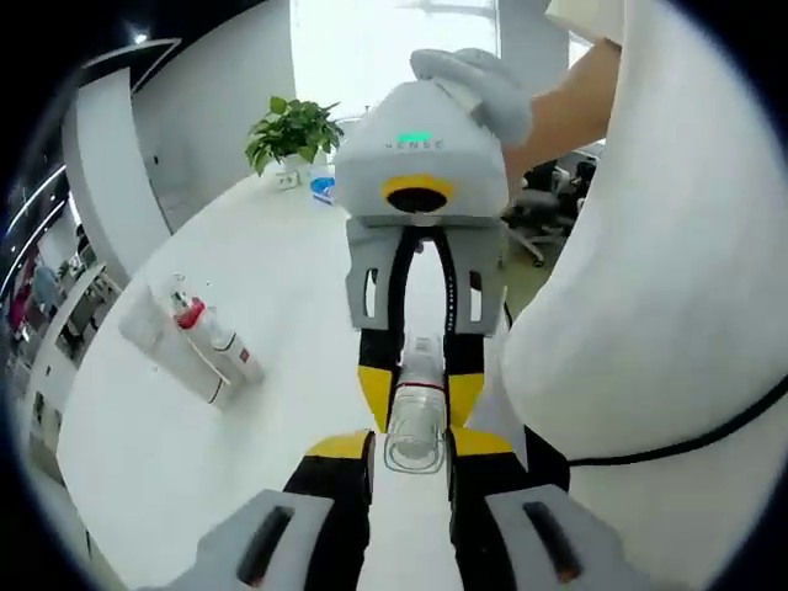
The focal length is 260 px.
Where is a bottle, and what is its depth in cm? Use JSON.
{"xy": [414, 448], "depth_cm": 10.5}
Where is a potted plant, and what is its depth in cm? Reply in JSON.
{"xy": [293, 129], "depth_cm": 66.4}
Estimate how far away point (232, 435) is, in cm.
24.2
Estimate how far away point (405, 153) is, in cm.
7.3
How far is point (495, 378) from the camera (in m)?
0.287
